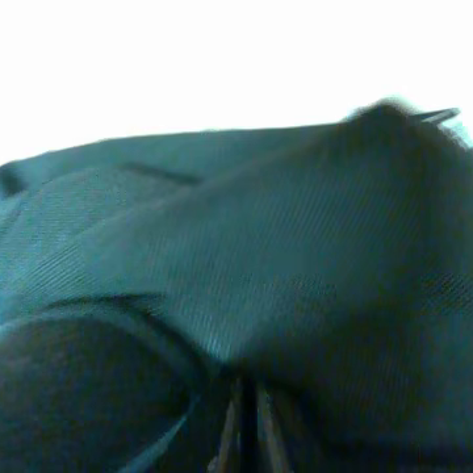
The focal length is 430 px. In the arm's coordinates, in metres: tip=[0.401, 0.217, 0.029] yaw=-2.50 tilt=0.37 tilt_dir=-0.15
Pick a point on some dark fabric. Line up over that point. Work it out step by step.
Dark fabric: at (364, 224)
Going straight down, the gripper lands at: (280, 329)
Gap right in the picture ≈ 0.023 m
Gap up in the picture ≈ 0.036 m
Picture right, in the arm's axes = (cos(yaw), sin(yaw)) = (cos(-2.50), sin(-2.50)) = (-0.801, -0.598)
Picture up, in the arm's axes = (-sin(yaw), cos(yaw)) = (0.598, -0.801)
Move = gap right × picture right + gap up × picture up = 0.023 × (-0.801, -0.598) + 0.036 × (0.598, -0.801) = (0.003, -0.043) m
New position = tip + move = (0.401, 0.217) + (0.003, -0.043) = (0.404, 0.174) m
Distance to move = √(0.003² + (-0.043)²) = 0.043 m
Lined up before the move (within 0.02 m)? 0.043 ≥ 0.02, so no
